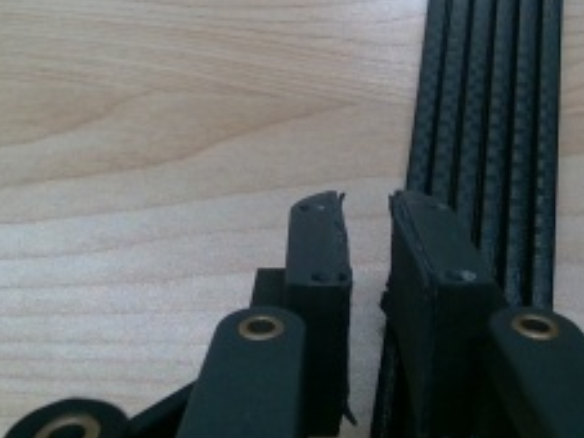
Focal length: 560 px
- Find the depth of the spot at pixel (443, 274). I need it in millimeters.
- 74 mm
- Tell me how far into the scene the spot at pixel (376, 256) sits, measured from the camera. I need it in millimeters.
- 122 mm
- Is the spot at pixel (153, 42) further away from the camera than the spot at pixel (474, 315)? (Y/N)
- Y
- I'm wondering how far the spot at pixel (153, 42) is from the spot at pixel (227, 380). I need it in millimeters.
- 124 mm
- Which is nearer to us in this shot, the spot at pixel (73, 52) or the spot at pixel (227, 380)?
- The spot at pixel (227, 380)
